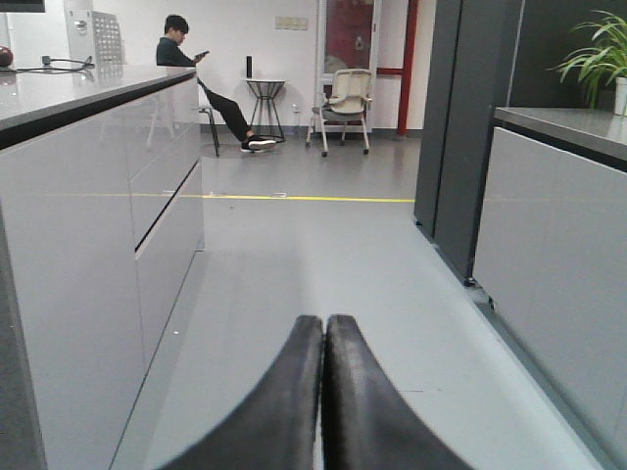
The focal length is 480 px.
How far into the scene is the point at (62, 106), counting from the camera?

Roughly 0.85 metres.

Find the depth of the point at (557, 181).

Estimated at 1.52 metres.

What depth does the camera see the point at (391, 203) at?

Somewhere near 3.50 metres.

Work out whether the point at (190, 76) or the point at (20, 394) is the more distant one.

The point at (190, 76), it's more distant.

